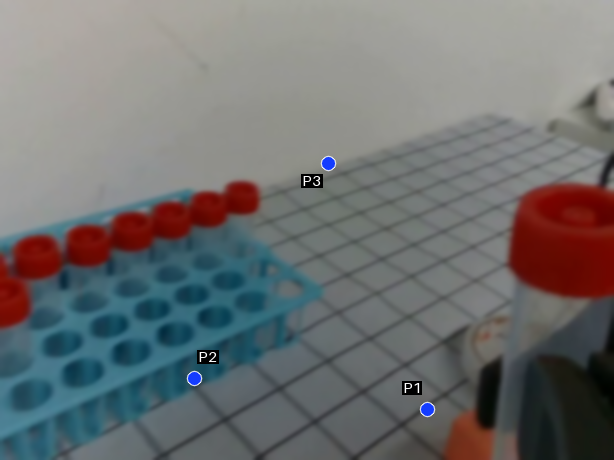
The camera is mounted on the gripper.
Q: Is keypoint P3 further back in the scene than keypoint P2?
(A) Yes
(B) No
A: (A)
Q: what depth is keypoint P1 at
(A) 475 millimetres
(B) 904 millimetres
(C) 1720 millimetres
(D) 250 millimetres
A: (A)
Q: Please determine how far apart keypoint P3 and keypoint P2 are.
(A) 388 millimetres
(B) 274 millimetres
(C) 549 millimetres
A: (A)
